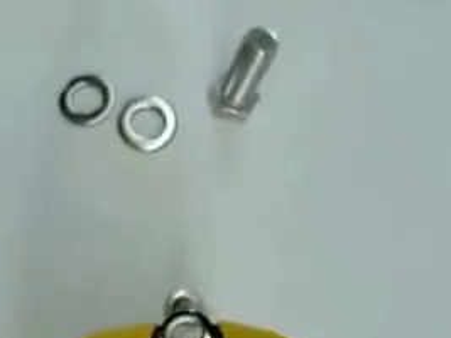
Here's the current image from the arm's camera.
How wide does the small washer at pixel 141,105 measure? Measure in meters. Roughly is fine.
0.03 m
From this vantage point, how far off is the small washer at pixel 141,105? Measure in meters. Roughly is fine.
0.22 m
